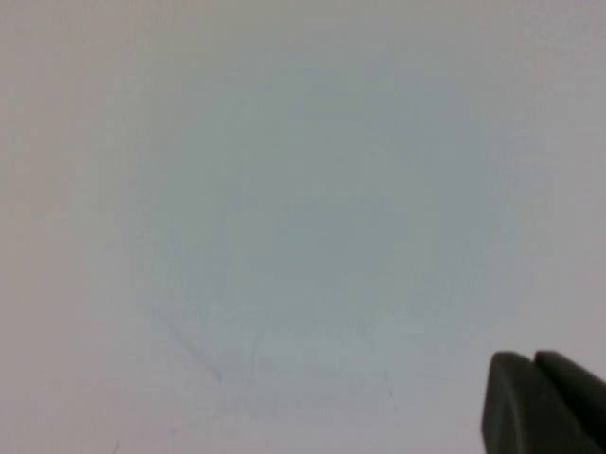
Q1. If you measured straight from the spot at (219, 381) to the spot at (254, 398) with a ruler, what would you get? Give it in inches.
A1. Straight line: 1.4 inches.

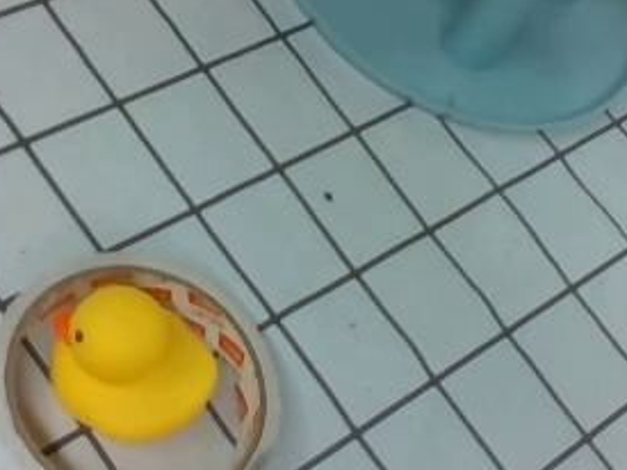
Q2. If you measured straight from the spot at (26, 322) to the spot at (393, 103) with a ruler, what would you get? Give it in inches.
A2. Straight line: 7.4 inches.

